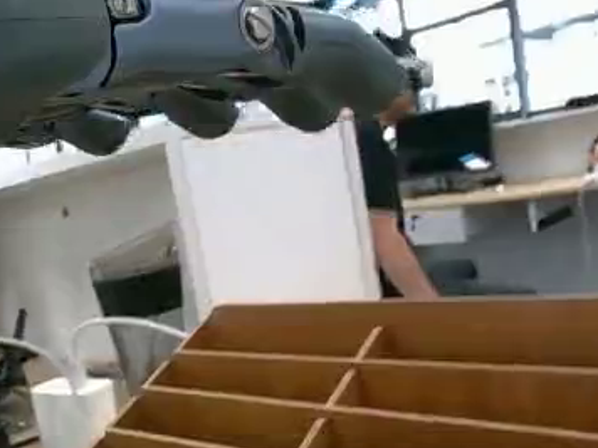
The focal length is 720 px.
Q1. Depth reading at the surface at (326, 339)?
A: 6.3in
B: 1.8in
C: 3.3in
D: 11.9in
A1. D: 11.9in

Q2. What's the length of the vector from the surface at (424, 324) to the surface at (309, 371)?
A: 1.9in
B: 1.0in
A2. A: 1.9in

Q3. What is the true 3D distance from the surface at (152, 410) to the surface at (395, 265)?
A: 41.2in
B: 62.9in
A3. B: 62.9in

Q4. Has the surface at (152, 410) got more than 23in of space between it and the camera?
A: No
B: Yes
A4. A: No

Q5. Find the distance between the surface at (353, 398) and the camera.
A: 7.3in
B: 10.6in
A5. B: 10.6in

Q6. How far off is the surface at (353, 398) from the surface at (326, 339)?
A: 0.3in
B: 3.3in
C: 0.7in
D: 1.5in
A6. D: 1.5in

